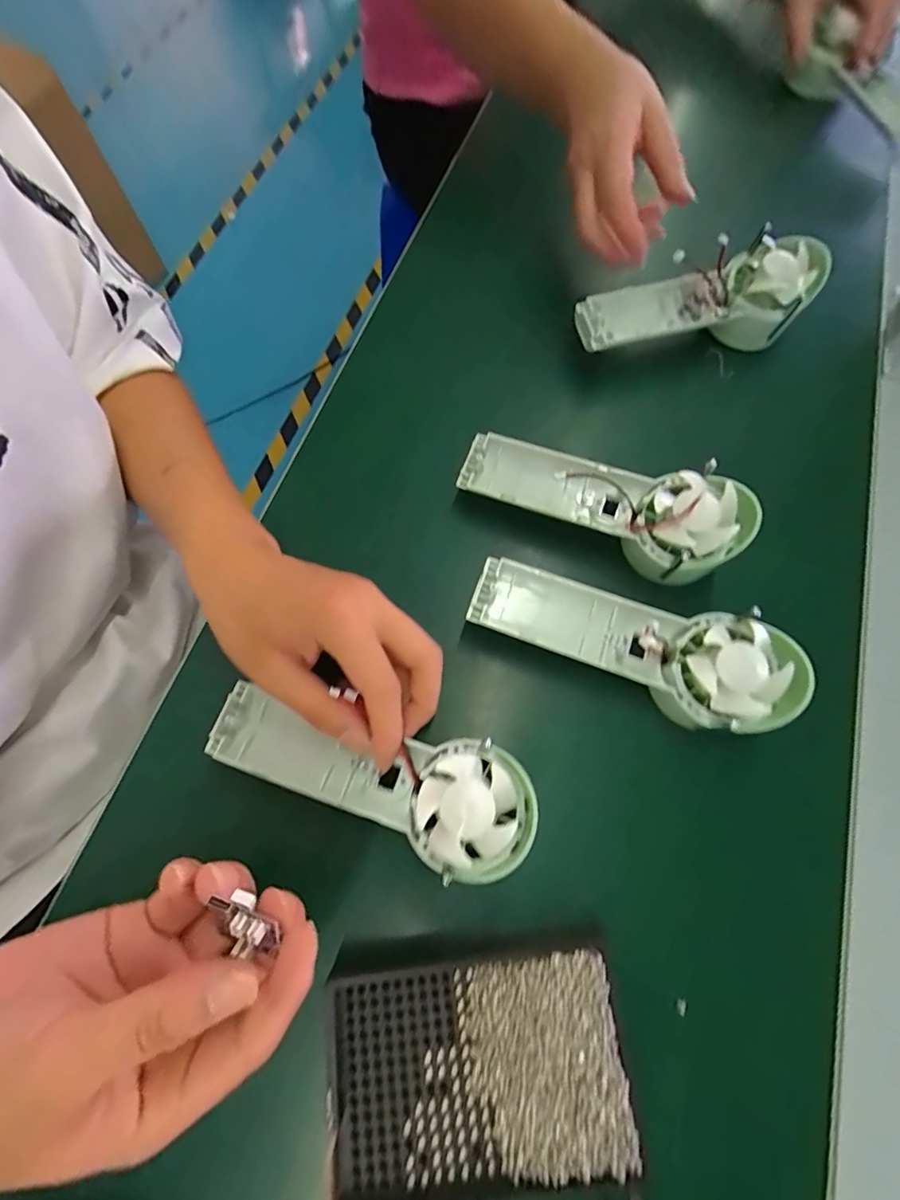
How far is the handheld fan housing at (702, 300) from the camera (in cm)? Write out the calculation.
Edge pixels: (583, 349), (831, 269)
Physical size ~ 19.1 cm
Apparent size = sqrt((831 - 583)**2 + (349 - 269)**2) = 261 px
Focal length ~ 480 px
Depth = focal length * physical size / apparent size = 480 * 19.1 / 261 = 35.1 cm
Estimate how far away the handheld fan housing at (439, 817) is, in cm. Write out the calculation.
Edge pixels: (233, 688), (531, 847)
Physical size ~ 17.6 cm
Apparent size = sqrt((531 - 233)**2 + (847 - 688)**2) = 338 px
Depth = focal length * physical size / apparent size = 480 * 17.6 / 338 = 25.0 cm
